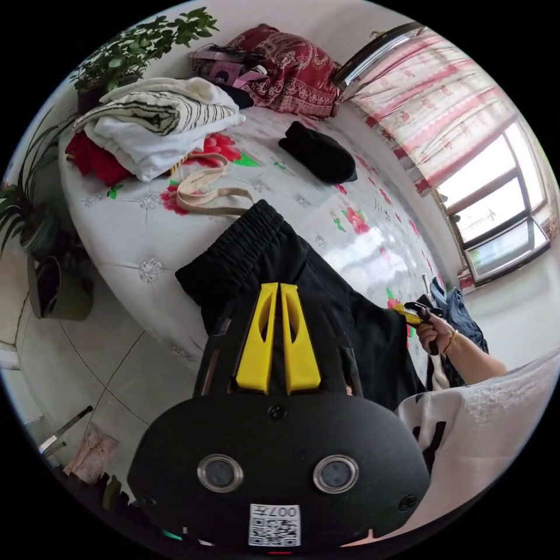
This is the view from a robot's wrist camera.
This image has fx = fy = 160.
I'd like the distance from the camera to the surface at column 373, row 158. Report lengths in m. 1.190m
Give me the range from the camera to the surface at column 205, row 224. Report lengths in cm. 22.9cm
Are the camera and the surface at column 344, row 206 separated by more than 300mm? yep
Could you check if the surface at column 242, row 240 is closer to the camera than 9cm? nope
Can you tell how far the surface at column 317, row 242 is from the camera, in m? 0.348m
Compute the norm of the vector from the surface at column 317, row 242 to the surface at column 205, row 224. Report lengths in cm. 23.0cm
